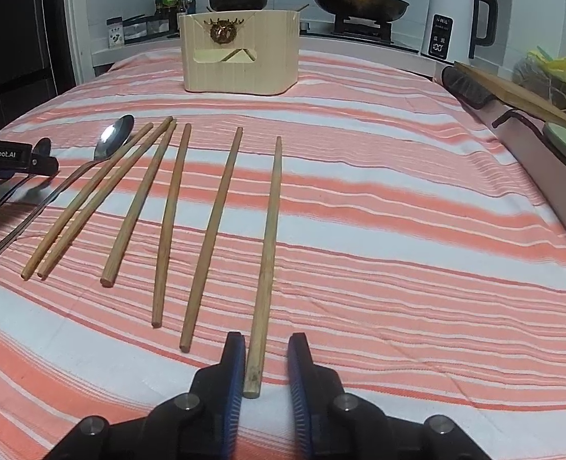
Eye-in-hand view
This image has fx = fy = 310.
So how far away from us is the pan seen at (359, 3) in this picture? The pan seen at (359, 3) sits about 73.9 cm away.
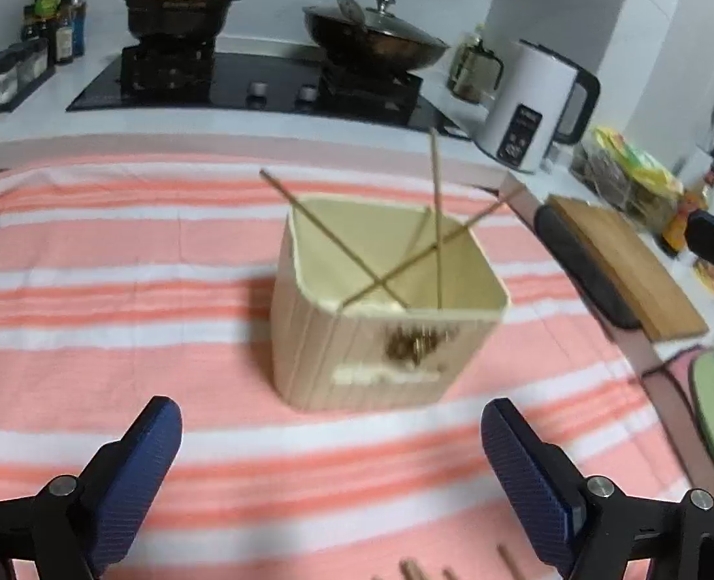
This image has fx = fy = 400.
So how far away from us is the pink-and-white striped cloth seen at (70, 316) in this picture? The pink-and-white striped cloth seen at (70, 316) sits about 30.8 cm away.
